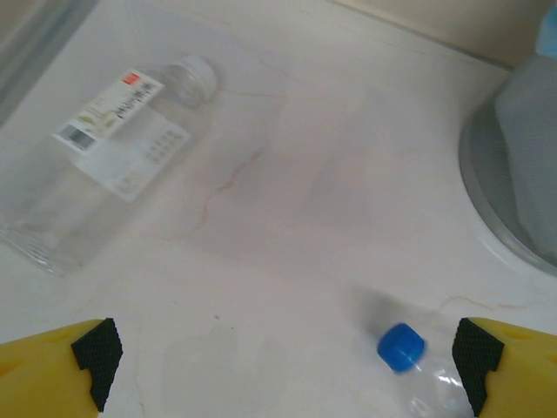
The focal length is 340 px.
Q1. which way must the small bottle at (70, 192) travel sideways to end up centred in the photo? Return JSON.
A1. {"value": "right"}

Q2. To drag the small bottle across to the white cap at (196, 65), does it go up or down in the image? Return JSON.
A2. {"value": "up"}

Q3. Moving right, would the gripper be retreating from the white cap at (196, 65)? Return JSON.
A3. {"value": true}

